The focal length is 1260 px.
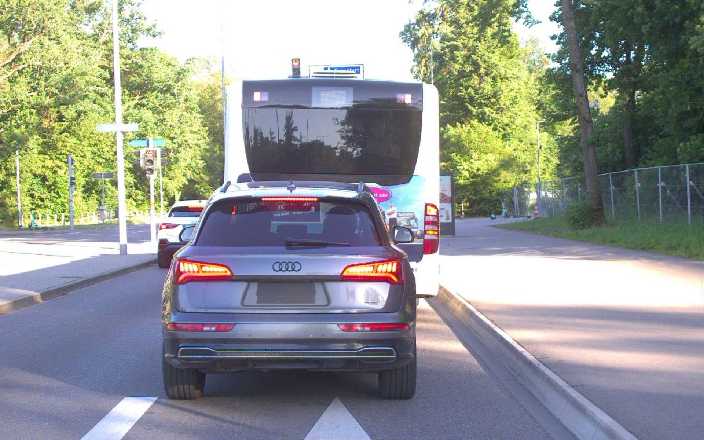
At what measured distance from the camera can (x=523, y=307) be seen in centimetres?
1525

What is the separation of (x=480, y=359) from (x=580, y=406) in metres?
3.61

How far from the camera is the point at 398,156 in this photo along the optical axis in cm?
1449

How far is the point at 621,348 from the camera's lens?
11.0m

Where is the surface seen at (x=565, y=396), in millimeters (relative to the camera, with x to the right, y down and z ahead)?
(1545, 1287, 8998)

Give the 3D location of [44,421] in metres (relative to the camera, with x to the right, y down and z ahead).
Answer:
(-2.09, 1.40, 8.59)

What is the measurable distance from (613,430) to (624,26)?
41194 mm

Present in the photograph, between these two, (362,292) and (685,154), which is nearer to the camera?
(362,292)

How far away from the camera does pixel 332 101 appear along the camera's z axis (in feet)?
47.6

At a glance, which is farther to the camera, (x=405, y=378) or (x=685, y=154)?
(x=685, y=154)

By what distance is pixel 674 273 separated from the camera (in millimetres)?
20024

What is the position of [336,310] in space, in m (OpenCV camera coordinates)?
(-0.09, 0.65, 8.67)

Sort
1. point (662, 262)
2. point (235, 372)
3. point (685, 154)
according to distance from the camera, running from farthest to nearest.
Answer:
point (685, 154), point (662, 262), point (235, 372)

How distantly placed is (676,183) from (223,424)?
1288 inches

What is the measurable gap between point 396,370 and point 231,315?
1219 mm

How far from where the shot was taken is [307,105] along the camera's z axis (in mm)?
14501

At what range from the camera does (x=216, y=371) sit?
364 inches

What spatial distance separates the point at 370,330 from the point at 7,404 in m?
2.79

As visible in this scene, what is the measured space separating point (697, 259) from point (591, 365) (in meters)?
14.4

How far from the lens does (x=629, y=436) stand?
719cm

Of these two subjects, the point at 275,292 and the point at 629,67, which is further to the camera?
the point at 629,67

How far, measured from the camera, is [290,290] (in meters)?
8.73

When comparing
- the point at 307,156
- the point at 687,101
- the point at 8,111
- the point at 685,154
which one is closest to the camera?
the point at 307,156
